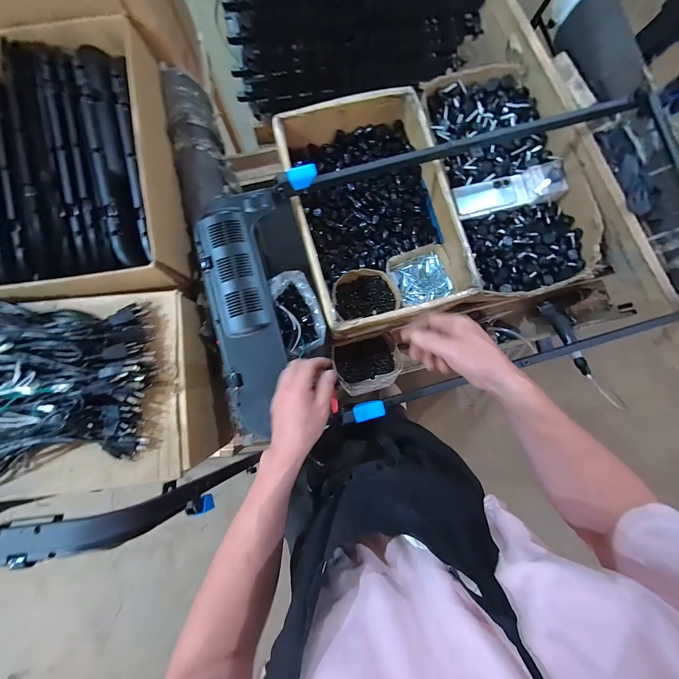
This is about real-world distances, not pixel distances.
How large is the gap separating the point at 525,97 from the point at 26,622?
9.020 ft

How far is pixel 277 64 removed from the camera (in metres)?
1.446

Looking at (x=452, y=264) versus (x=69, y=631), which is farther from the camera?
(x=69, y=631)

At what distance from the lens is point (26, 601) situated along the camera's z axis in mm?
1294

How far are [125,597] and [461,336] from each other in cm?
200.9

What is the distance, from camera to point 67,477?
527mm

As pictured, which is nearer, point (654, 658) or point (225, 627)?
point (654, 658)

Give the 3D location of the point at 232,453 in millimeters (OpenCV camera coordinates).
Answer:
(-291, 308, 786)

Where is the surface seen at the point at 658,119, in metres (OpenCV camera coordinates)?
(0.735, -0.506, 0.669)

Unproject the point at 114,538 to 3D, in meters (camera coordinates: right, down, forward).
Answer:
(-0.323, 0.285, 0.416)

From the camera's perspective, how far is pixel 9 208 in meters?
0.572

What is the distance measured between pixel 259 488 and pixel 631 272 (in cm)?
99.3

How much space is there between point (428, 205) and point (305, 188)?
0.346 metres

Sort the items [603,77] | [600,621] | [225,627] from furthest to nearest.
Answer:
1. [603,77]
2. [225,627]
3. [600,621]

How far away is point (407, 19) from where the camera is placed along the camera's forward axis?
1372mm

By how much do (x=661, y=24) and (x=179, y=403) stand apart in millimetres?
2355

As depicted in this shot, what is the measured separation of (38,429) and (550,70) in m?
1.341

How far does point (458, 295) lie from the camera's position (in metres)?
0.631

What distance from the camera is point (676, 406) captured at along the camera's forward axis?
98.6 cm

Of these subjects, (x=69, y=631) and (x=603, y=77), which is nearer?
(x=603, y=77)

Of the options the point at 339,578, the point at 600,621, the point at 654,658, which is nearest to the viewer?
the point at 654,658

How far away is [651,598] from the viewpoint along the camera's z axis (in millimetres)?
197

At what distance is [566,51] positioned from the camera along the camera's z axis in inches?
30.78
